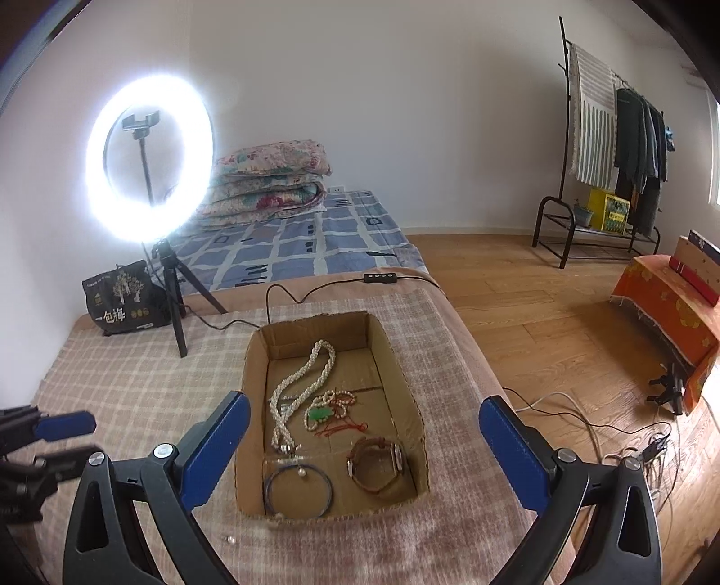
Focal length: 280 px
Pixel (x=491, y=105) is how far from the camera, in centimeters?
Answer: 121.6
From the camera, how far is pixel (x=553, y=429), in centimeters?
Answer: 57.9
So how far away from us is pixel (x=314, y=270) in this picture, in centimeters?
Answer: 67.1
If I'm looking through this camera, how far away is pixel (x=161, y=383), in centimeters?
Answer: 35.5
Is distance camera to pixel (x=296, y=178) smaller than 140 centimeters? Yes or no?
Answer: yes
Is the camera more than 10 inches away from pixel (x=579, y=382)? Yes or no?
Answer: yes
